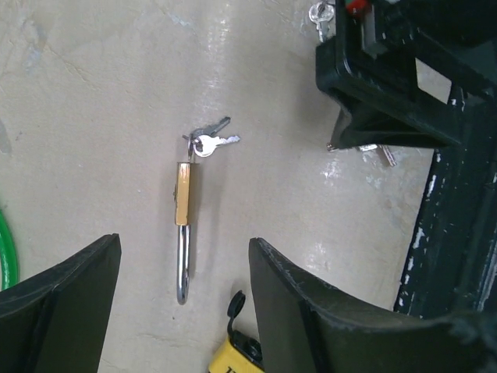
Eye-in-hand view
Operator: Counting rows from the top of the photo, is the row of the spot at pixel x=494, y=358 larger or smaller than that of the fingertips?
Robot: larger
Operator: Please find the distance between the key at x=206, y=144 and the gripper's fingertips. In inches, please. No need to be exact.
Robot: 6 inches
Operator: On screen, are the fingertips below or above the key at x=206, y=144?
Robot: below
